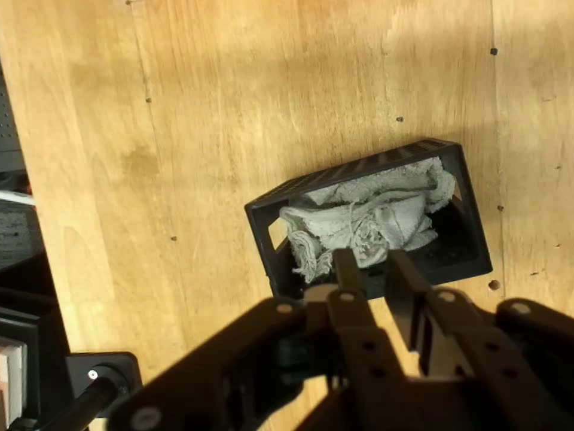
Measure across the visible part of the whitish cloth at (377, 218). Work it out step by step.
Actual size ~ 11.7 cm
Edges: (290, 242), (450, 198)
Size in pixels = sqrt((450 - 290)**2 + (242 - 198)**2) = 166 px
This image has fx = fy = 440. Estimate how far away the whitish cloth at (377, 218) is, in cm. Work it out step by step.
Depth = focal length * actual size / size in pixels = 440 * 11.7 / 166 = 31.0 cm
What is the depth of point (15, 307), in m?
1.116
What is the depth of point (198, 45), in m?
0.398
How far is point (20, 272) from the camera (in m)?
1.305
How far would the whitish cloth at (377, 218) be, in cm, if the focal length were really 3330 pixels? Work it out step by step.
Depth = focal length * actual size / size in pixels = 3330 * 11.7 / 166 = 234.7 cm
